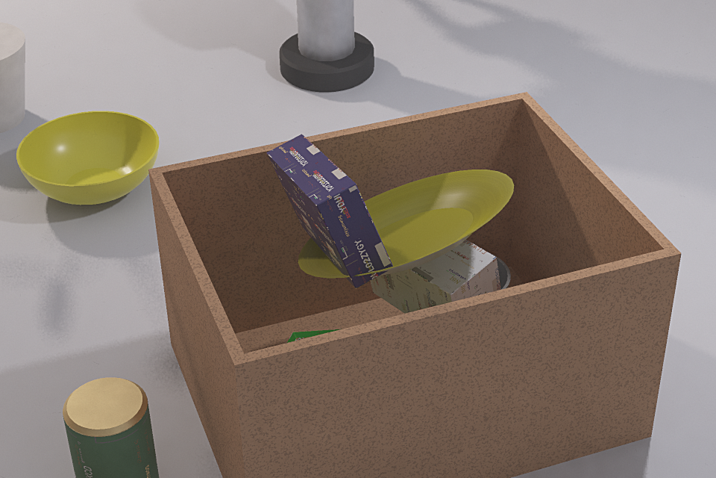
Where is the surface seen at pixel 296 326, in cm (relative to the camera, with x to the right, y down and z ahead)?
(-6.6, 9.3, 139.3)

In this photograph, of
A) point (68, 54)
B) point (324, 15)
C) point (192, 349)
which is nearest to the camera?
point (192, 349)

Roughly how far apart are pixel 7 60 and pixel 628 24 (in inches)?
35.57

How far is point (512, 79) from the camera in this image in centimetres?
182.3

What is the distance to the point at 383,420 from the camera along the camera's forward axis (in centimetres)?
111.3

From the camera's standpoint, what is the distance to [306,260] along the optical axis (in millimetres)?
1216

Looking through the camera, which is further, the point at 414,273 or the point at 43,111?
the point at 43,111

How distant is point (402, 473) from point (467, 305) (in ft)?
0.597

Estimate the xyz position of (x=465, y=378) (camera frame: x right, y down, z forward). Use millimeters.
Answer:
(92, 119, 1119)

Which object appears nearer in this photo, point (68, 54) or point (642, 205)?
point (642, 205)

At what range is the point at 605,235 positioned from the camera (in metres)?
1.232

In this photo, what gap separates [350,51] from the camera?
181.2 cm

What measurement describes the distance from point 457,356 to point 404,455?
110mm

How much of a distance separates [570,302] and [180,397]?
423 millimetres

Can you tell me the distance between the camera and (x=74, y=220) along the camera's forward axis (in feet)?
5.125

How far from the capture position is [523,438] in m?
1.192

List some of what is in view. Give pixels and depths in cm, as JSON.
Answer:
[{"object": "plate", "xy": [424, 219], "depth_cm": 124.7}, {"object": "box", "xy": [330, 210], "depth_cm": 110.0}]

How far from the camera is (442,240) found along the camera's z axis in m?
1.178
